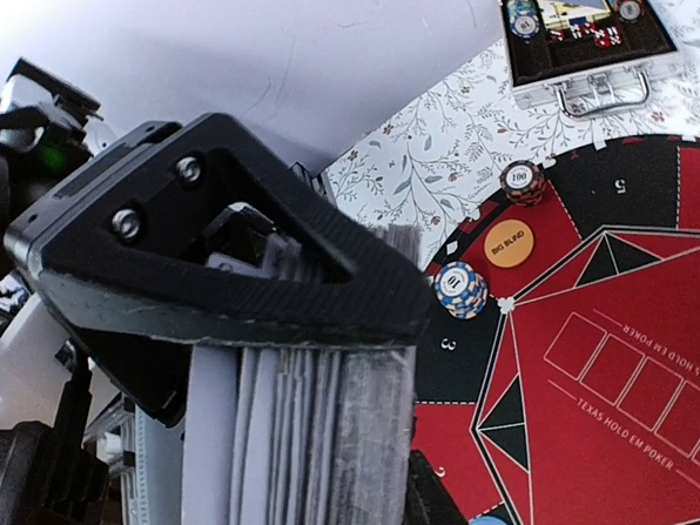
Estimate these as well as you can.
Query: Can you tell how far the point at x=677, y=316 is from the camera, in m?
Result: 0.233 m
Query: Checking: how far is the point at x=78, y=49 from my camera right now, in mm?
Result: 410 mm
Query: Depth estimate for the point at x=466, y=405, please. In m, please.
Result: 0.316 m
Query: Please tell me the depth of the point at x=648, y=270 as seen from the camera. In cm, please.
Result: 26.1 cm
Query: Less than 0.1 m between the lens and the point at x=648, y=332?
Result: no
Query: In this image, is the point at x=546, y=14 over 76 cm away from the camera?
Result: no
